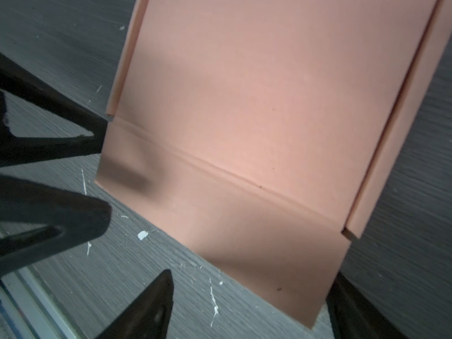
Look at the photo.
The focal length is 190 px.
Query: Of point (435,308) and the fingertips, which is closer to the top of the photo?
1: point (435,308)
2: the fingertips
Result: 2: the fingertips
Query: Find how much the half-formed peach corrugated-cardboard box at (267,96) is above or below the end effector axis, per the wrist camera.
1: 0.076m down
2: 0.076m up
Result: 2: 0.076m up
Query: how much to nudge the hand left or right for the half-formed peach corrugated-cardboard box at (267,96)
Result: 0.009m to the right.
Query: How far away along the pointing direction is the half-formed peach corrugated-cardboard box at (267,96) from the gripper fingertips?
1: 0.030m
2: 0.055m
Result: 1: 0.030m
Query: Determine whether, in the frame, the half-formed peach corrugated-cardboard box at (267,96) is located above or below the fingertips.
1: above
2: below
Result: 1: above
